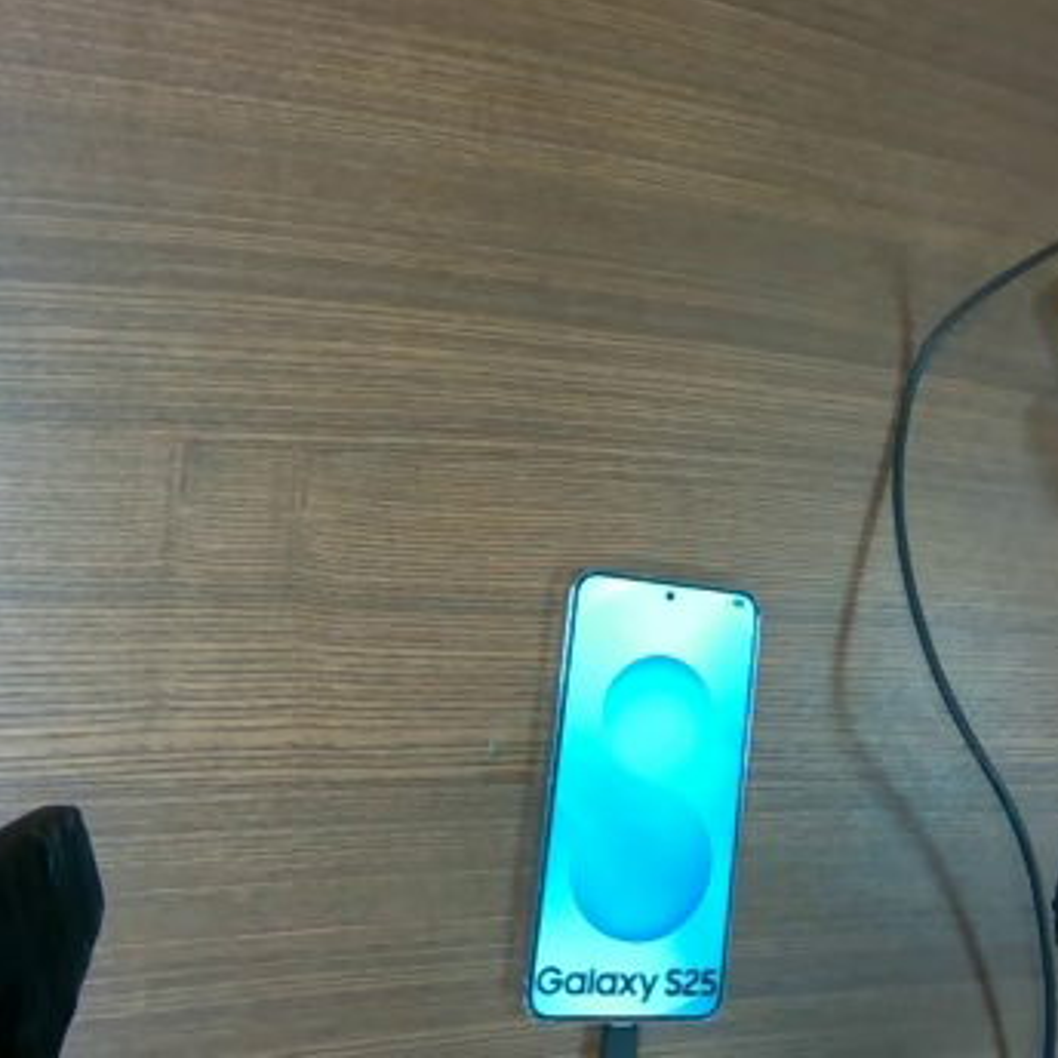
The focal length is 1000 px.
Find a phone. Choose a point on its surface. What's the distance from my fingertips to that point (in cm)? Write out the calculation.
Where the fingertips would meet: at (579, 860), depth ≈ 9.5 cm
Phone: at (659, 653), depth ≈ 34.2 cm
Forward = object depth - fingertip depth = 34.2 - 9.5 = 24.7 cm
Right of the fingertips ≈ 2.5 cm
Down from the fingertips ≈ 1.6 cm
Distance = sqrt(forward^2 + right^2 + down^2) = sqrt(24.7^2 + 2.5^2 + 1.6^2) = 24.9 cm
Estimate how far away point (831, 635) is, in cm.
37.6
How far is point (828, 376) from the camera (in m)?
0.387
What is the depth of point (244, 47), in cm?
32.5
